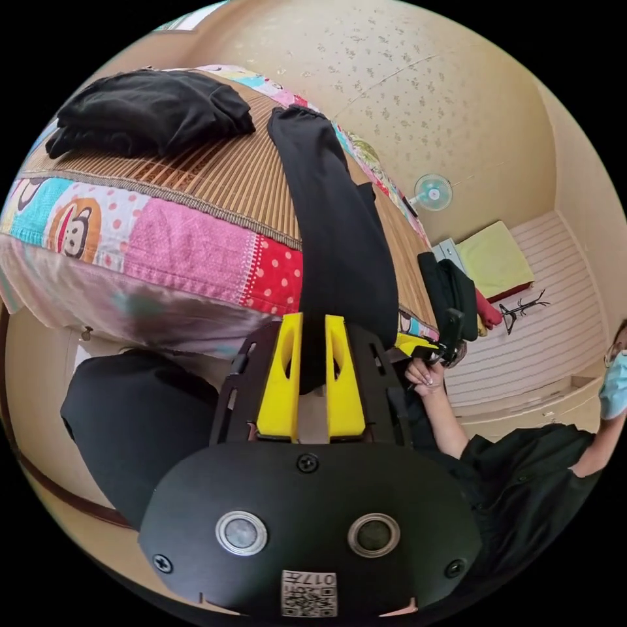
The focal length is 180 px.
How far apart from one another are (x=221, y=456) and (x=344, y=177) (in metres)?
0.662

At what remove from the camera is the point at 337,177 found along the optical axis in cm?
46.1

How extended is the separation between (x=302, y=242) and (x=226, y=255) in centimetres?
14.1

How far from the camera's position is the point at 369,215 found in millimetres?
468

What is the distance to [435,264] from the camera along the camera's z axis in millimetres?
1041

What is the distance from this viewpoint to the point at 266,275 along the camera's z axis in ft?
0.883

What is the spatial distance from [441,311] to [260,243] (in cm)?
105.8

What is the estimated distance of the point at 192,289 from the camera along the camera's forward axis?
21.5cm

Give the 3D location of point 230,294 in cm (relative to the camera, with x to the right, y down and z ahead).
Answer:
(-12.7, -3.8, 24.9)

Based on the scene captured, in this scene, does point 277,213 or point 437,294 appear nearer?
point 277,213

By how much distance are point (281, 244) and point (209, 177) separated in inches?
7.20

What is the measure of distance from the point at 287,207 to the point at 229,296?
22.2cm

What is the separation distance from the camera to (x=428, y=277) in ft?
3.394

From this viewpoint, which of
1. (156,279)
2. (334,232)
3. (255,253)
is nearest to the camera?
(156,279)

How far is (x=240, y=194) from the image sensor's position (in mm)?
260

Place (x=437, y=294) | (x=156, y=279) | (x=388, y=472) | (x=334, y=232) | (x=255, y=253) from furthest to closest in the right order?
(x=437, y=294) > (x=334, y=232) > (x=255, y=253) > (x=156, y=279) > (x=388, y=472)

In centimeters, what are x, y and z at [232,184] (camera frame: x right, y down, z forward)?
(-15.3, -24.3, 25.5)

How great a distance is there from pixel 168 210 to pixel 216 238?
8.4 cm

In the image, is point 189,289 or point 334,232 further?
point 334,232

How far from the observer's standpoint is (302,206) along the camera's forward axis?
0.347 metres

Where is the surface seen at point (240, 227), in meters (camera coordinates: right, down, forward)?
(-0.117, -0.141, 0.243)

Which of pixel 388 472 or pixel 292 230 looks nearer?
pixel 388 472

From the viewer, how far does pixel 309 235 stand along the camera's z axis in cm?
33.1
